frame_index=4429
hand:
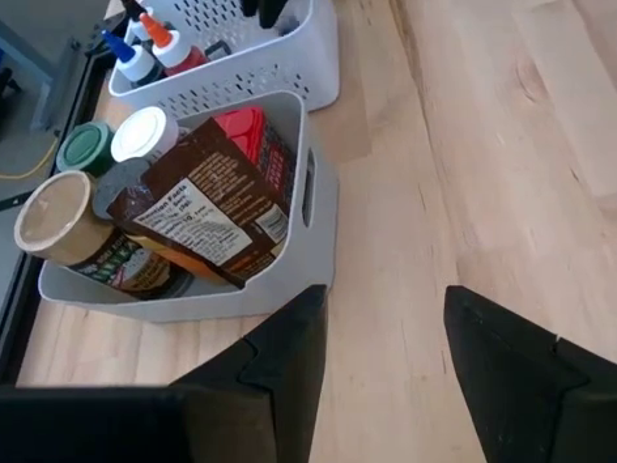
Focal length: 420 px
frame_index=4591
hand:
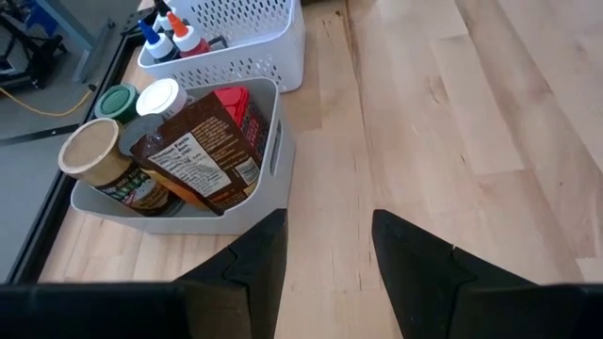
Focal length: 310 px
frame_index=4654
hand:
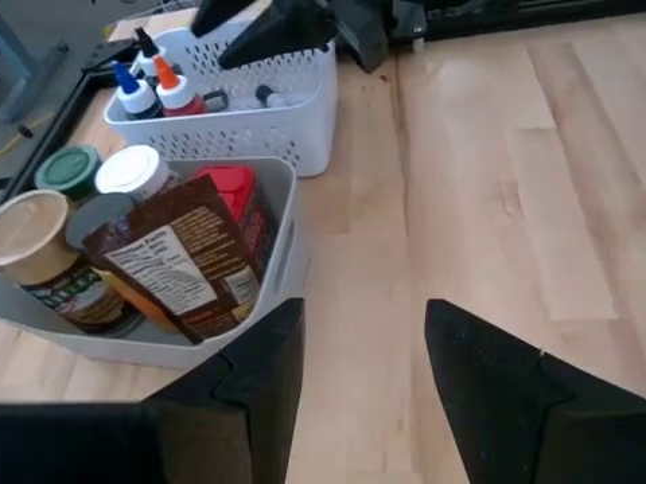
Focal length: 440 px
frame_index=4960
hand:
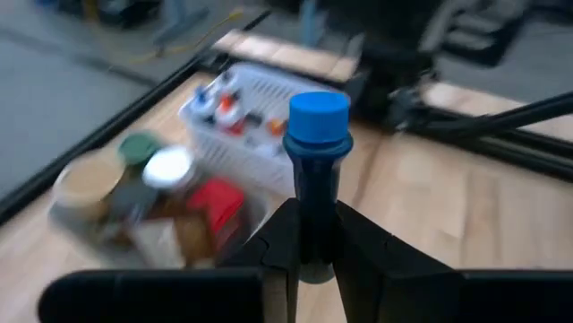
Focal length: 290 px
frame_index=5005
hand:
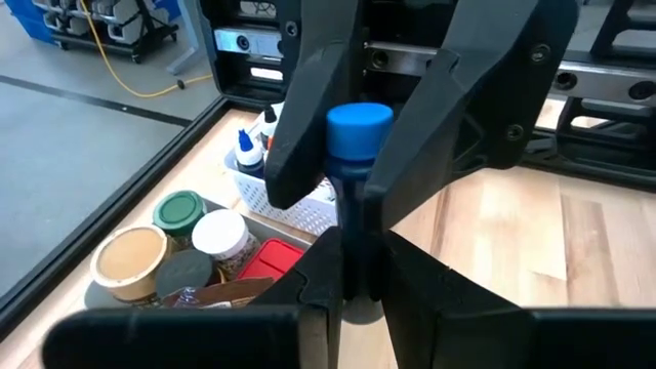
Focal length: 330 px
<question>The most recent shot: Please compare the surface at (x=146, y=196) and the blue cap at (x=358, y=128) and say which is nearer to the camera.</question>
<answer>blue cap at (x=358, y=128)</answer>
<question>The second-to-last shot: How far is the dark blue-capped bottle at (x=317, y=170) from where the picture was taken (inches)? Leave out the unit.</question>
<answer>3.2</answer>
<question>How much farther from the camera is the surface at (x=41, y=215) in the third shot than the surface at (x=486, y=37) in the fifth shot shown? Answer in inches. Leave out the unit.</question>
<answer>7.1</answer>
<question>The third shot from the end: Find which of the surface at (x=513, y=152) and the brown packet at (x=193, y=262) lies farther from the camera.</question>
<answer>surface at (x=513, y=152)</answer>
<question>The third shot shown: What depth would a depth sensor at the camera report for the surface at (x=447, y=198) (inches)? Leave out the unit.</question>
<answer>14.2</answer>
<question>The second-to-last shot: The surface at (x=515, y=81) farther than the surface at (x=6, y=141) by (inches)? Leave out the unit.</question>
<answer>20.0</answer>
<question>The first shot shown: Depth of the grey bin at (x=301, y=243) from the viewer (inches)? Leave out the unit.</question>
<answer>9.9</answer>
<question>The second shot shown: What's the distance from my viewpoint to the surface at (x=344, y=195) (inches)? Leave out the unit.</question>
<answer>11.8</answer>
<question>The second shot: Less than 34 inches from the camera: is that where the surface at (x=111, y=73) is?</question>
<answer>Yep.</answer>
